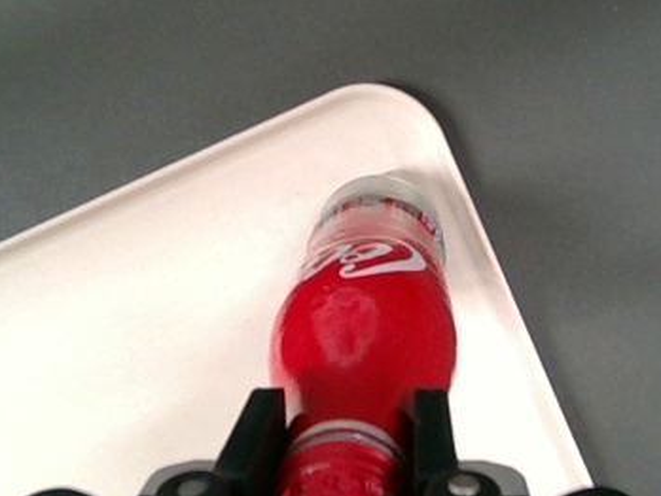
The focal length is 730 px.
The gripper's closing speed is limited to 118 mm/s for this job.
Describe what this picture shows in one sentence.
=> A red Coca-Cola bottle lies on a pale tray with rounded corners on a dark grey surface, with its capped end between two black gripper fingers.
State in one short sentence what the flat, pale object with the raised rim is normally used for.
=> It is used for holding or carrying items.
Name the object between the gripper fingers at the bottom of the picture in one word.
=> Bottle
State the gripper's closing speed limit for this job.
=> 118 mm/s
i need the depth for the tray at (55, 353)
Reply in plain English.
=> It's about 13.7 inches away.
